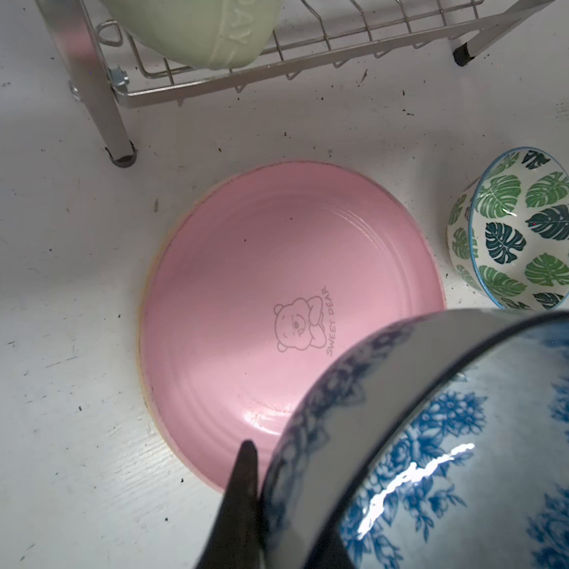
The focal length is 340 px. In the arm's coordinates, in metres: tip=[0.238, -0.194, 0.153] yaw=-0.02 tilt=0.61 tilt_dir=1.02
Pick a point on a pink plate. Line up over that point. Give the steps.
Pink plate: at (297, 261)
Going straight down, the gripper lands at: (201, 359)
Offset right in the picture ≈ 0.064 m
Offset up in the picture ≈ 0.058 m
Picture right, in the arm's axes = (cos(yaw), sin(yaw)) = (cos(-0.02), sin(-0.02)) = (1.000, -0.020)
Picture up, in the arm's axes = (-sin(yaw), cos(yaw)) = (0.020, 1.000)
Move = offset right × picture right + offset up × picture up = 0.064 × (1.000, -0.020) + 0.058 × (0.020, 1.000) = (0.065, 0.057) m
New position = tip + move = (0.238, -0.194) + (0.065, 0.057) = (0.303, -0.137) m
Length of the move = √(0.065² + 0.057²) = 0.086 m
Lined up already (within 0.02 m)? 0.086 ≥ 0.02, so no
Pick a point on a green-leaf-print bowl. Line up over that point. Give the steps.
Green-leaf-print bowl: at (516, 224)
Going straight down, the gripper lands at: (201, 359)
Offset right in the picture ≈ 0.279 m
Offset up in the picture ≈ 0.094 m
Picture right, in the arm's axes = (cos(yaw), sin(yaw)) = (cos(-0.02), sin(-0.02)) = (1.000, -0.020)
Picture up, in the arm's axes = (-sin(yaw), cos(yaw)) = (0.020, 1.000)
Move = offset right × picture right + offset up × picture up = 0.279 × (1.000, -0.020) + 0.094 × (0.020, 1.000) = (0.281, 0.088) m
New position = tip + move = (0.238, -0.194) + (0.281, 0.088) = (0.519, -0.106) m
Length of the move = √(0.281² + 0.088²) = 0.294 m
Lined up already (within 0.02 m)? 0.294 ≥ 0.02, so no
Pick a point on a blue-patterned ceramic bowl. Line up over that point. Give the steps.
Blue-patterned ceramic bowl: at (459, 449)
Going straight down, the gripper lands at: (201, 359)
Offset right in the picture ≈ 0.076 m
Offset up in the picture ≈ -0.012 m
Picture right, in the arm's axes = (cos(yaw), sin(yaw)) = (cos(-0.02), sin(-0.02)) = (1.000, -0.020)
Picture up, in the arm's axes = (-sin(yaw), cos(yaw)) = (0.020, 1.000)
Move = offset right × picture right + offset up × picture up = 0.076 × (1.000, -0.020) + (-0.012) × (0.020, 1.000) = (0.076, -0.014) m
New position = tip + move = (0.238, -0.194) + (0.076, -0.014) = (0.314, -0.208) m
Length of the move = √(0.076² + (-0.014)²) = 0.077 m
Lined up already (within 0.02 m)? 0.077 ≥ 0.02, so no
